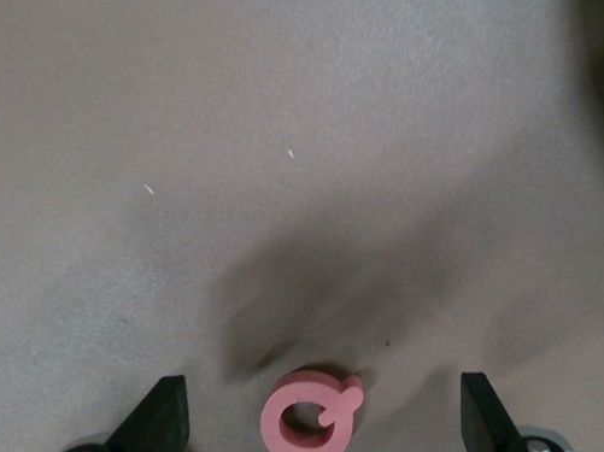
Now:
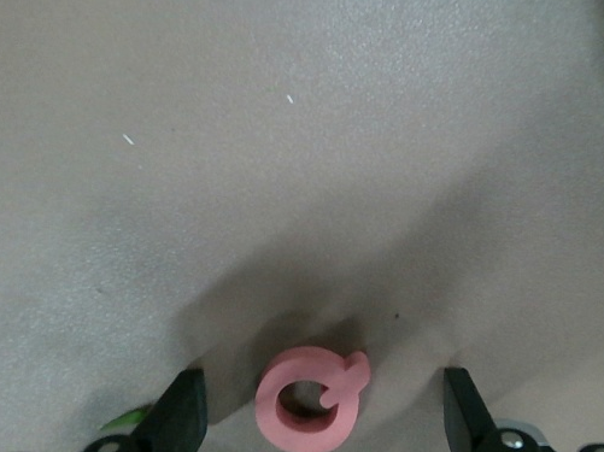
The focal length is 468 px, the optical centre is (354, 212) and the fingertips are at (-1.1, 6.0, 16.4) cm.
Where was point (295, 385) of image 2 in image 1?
[296, 406]
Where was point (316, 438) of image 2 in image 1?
out of view
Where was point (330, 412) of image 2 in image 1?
[328, 430]
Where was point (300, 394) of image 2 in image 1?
[301, 413]
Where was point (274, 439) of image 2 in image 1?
out of view
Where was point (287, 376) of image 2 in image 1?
[289, 398]
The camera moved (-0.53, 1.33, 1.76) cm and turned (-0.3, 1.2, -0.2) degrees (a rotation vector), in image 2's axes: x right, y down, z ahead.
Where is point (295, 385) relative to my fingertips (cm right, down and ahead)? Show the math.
In image 1: (296, 406)
Lens distortion: small
With the camera's turn undone = (296, 406) rotated by (0.3, -1.2, 0.2) degrees = (285, 403)
Parallax in y = 403 - 385 = 18 px
Pixels from centre = 403 - 212 = 191 px
Depth = (focal length * move down - pixels from centre * move ahead) / parallax = (468 * 1.33 - 191 * 1.76) / 18 = (622.44 - 336.16) / 18 = 286.28 / 18 = 15.9 cm
Right of the camera = (x - centre x) * depth / focal length = (295 - 354) * 15.9 / 468 = -2.0 cm
Down from the camera = (y - centre y) * depth / focal length = (385 - 212) * 15.9 / 468 = 5.9 cm
From the fingertips = (right, down, depth) - fingertips = (-2.0, 5.9, 15.9) - (-1.1, 6.0, 16.4) = (-0.9, -0.1, -0.5) cm
If I closed now, would that point be between the fingertips? yes
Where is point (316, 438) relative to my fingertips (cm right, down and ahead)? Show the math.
In image 1: out of view, so can't triangulate
Estimated depth ≈ 14.7 cm
Right of the camera = (x - centre x) * depth / focal length = (316 - 354) * 14.7 / 468 = -1.2 cm
Down from the camera = (y - centre y) * depth / focal length = (438 - 212) * 14.7 / 468 = 7.1 cm
From the fingertips = (right, down, depth) - fingertips = (-1.2, 7.1, 14.7) - (-1.1, 6.0, 16.4) = (-0.1, 1.1, -1.7) cm
If I closed now, would that point be between the fingertips? yes
